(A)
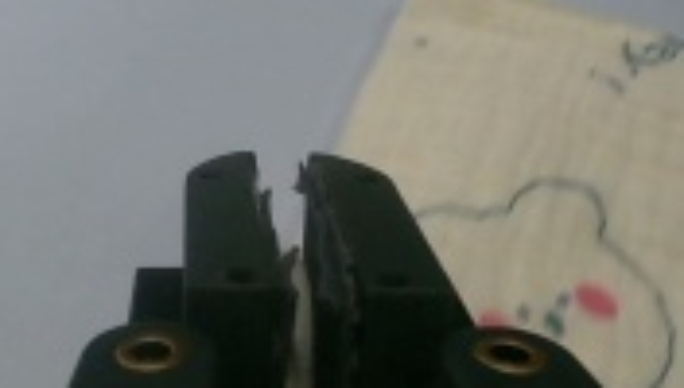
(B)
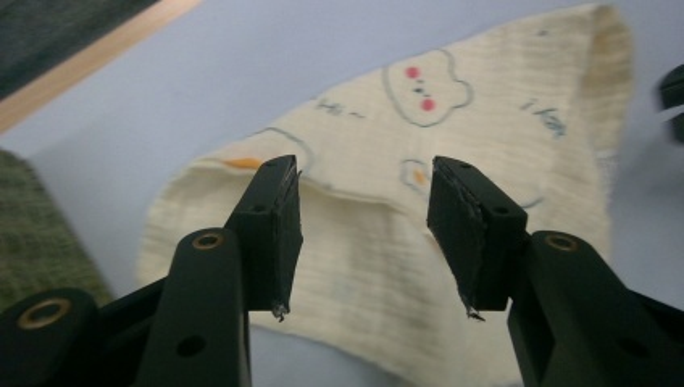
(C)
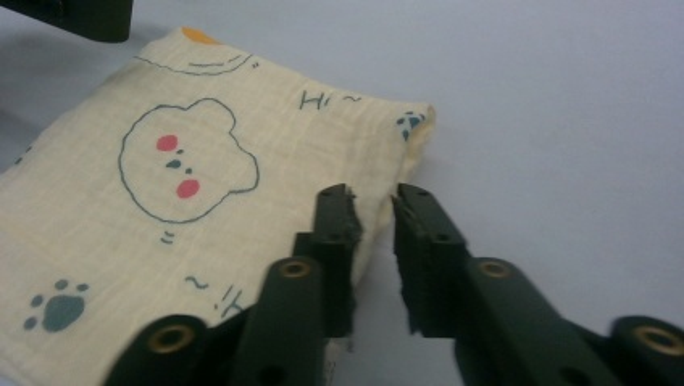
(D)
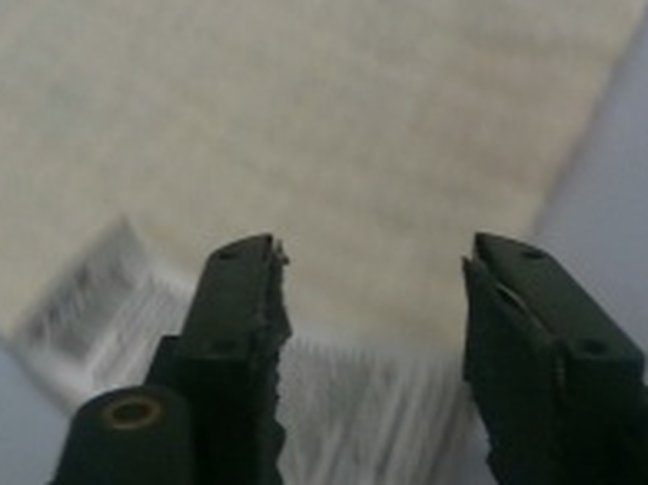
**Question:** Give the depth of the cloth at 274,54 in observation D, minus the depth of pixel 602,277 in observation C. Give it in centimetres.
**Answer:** 4.5cm

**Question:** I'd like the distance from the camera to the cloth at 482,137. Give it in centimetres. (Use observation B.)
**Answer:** about 21.8cm

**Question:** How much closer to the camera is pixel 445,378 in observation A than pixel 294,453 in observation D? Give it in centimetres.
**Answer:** 5.2cm

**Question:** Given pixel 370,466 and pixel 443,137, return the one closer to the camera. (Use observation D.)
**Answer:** pixel 370,466

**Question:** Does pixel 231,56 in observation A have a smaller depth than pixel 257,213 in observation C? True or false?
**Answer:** false

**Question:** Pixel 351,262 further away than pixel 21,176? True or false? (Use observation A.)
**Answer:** false

